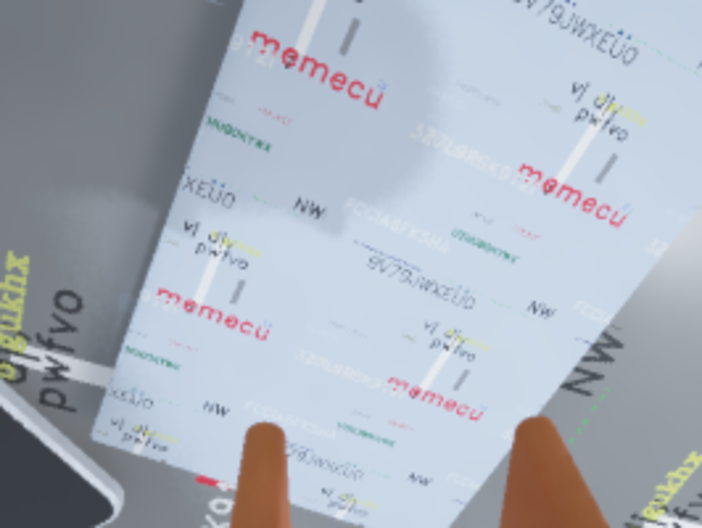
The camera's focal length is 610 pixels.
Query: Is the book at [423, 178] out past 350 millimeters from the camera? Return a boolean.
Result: False
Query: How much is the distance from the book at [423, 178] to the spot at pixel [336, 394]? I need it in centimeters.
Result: 7
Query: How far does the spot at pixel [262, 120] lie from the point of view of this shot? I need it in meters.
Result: 0.16
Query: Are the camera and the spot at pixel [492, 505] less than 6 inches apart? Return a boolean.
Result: False
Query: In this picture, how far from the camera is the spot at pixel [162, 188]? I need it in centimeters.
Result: 18
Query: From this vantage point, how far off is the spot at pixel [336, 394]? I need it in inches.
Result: 8
